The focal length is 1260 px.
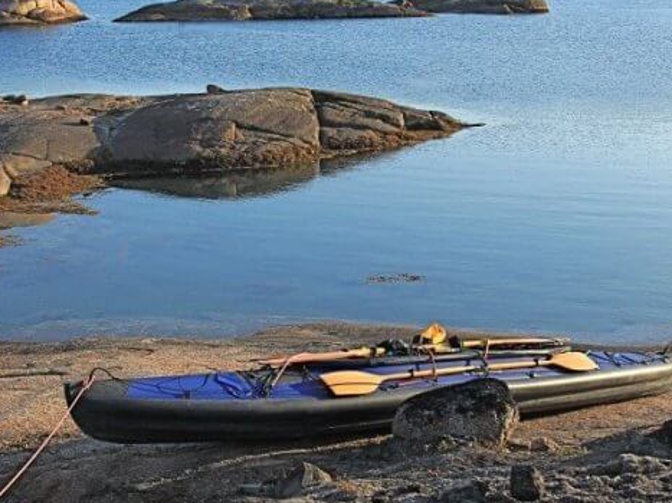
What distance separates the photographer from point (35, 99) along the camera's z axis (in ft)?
116

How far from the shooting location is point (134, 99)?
34393 millimetres

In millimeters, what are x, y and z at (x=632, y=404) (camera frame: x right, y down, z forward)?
(2618, 1349, 11297)

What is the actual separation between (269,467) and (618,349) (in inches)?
185

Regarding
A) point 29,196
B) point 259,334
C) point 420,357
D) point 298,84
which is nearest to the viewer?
point 420,357

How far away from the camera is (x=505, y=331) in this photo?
1517cm

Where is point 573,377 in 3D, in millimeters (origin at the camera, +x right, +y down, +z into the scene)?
(2007, 1061, 10793)

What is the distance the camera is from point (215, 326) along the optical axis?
15626mm

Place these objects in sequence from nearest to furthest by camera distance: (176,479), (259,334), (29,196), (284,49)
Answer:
(176,479) < (259,334) < (29,196) < (284,49)

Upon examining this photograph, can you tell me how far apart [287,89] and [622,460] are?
74.9 ft

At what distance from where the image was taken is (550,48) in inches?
2342

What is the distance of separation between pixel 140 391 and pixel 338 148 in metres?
20.5

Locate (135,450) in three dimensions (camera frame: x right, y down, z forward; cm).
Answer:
(-155, 154, 981)

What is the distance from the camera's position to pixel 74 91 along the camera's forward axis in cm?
4135

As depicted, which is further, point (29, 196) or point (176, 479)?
point (29, 196)

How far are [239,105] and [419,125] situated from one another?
5543 millimetres

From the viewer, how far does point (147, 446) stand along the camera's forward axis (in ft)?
32.4

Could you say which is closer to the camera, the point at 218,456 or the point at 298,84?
the point at 218,456

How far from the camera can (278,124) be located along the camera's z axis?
28855 millimetres

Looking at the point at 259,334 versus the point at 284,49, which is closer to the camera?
the point at 259,334

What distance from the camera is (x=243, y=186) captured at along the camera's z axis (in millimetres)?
26152

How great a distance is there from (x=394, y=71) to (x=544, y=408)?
131 feet

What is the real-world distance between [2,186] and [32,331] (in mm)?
8563
